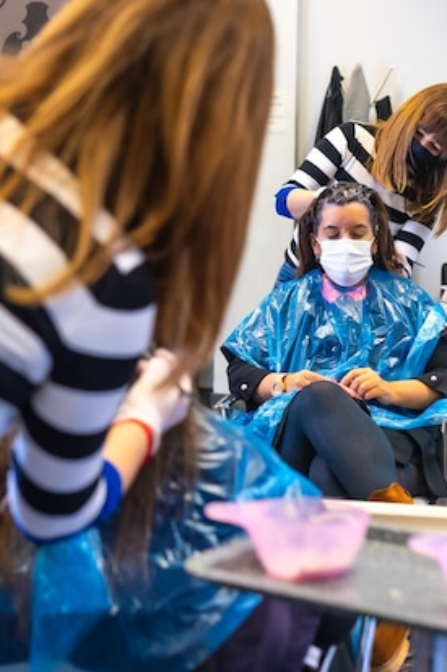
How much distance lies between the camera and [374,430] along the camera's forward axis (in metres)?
2.74

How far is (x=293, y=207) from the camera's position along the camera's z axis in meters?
2.80

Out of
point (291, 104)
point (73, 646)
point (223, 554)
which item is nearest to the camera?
point (223, 554)

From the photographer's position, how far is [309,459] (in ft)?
9.11

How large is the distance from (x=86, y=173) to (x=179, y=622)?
2.15ft

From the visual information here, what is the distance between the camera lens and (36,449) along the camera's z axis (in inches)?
43.5

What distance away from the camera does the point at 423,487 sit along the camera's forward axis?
2758 mm

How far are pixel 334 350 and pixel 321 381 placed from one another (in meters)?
0.08

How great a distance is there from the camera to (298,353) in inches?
111

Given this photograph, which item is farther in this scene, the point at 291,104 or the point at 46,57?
the point at 291,104

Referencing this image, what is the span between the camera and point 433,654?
122 centimetres

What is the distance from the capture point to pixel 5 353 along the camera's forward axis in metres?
1.03

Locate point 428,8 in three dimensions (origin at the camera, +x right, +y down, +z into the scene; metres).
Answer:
(0.45, -0.71, 2.68)

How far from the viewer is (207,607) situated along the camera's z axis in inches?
58.2

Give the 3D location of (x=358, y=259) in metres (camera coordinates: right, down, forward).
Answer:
(0.30, -0.17, 2.78)

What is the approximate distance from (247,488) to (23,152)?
72 centimetres

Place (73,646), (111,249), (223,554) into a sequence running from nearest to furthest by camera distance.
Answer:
1. (111,249)
2. (223,554)
3. (73,646)

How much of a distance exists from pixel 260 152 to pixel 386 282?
1.68m

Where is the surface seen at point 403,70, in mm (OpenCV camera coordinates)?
(397, -583, 2707)

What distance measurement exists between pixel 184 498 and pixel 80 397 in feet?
1.77

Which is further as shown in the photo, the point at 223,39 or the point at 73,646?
the point at 73,646

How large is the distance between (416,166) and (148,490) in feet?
4.72

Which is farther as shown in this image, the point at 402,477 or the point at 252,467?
the point at 402,477
